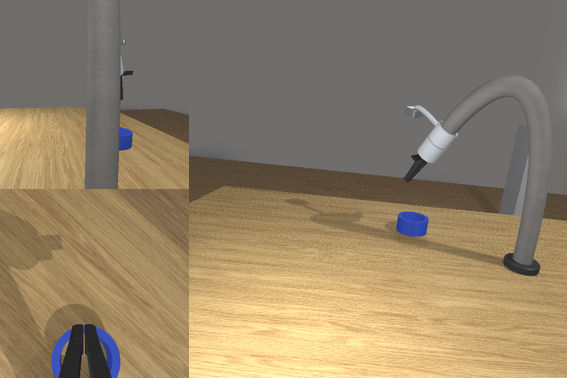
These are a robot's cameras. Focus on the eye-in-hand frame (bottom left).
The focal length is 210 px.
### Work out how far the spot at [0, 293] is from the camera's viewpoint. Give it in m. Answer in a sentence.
The spot at [0, 293] lies at roughly 0.351 metres from the camera.

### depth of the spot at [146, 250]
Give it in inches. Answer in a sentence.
The spot at [146, 250] is at a depth of 15.9 inches.

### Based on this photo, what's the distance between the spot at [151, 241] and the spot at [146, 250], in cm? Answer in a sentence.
distance from the spot at [151, 241] to the spot at [146, 250] is roughly 2.2 centimetres

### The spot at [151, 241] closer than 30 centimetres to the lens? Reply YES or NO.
NO.

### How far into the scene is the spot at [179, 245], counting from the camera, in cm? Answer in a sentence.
The spot at [179, 245] lies at roughly 138.5 centimetres from the camera.

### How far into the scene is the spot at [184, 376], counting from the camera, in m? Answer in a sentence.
The spot at [184, 376] lies at roughly 0.355 metres from the camera.

